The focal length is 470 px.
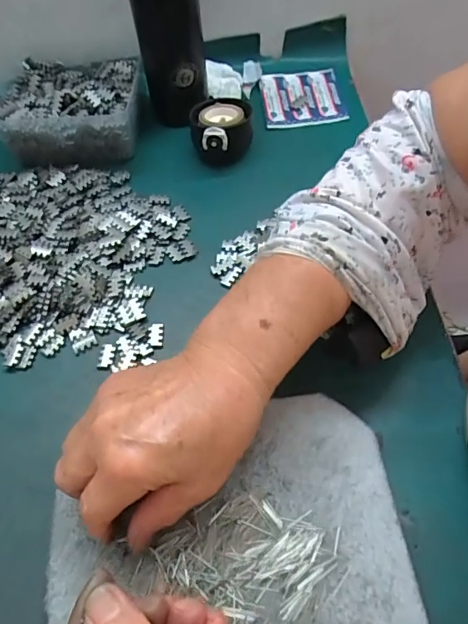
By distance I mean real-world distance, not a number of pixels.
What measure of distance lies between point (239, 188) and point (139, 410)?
28.0 cm

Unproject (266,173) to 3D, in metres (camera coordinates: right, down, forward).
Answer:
(0.033, -0.143, 0.477)

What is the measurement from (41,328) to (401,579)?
30.0cm

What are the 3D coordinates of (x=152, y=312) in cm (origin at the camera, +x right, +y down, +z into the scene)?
(-6.8, -0.1, 38.5)

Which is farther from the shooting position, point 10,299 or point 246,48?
point 246,48

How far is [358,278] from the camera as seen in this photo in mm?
277

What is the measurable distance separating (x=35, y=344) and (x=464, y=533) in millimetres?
323

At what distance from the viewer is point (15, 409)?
0.349 meters

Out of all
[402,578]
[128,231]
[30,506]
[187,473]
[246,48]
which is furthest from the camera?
[246,48]

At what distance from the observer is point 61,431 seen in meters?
0.341

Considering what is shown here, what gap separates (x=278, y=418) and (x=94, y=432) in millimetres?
131

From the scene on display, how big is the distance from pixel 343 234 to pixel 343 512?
16.7 cm

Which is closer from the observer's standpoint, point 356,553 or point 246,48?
point 356,553

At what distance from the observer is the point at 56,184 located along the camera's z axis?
46.1 cm

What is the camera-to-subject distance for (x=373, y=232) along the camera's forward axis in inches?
10.99

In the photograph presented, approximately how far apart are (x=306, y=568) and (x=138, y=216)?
0.308m

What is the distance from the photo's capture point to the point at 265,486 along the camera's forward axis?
1.014ft

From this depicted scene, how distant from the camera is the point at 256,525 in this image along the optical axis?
0.298 meters

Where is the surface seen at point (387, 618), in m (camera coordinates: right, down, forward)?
(0.080, 0.162, 0.271)

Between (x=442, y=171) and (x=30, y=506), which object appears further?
(x=30, y=506)

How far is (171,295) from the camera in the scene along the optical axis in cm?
39.5

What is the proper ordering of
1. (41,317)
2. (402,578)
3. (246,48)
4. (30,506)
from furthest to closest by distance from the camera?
(246,48), (41,317), (30,506), (402,578)

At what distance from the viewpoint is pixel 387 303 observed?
28.8cm
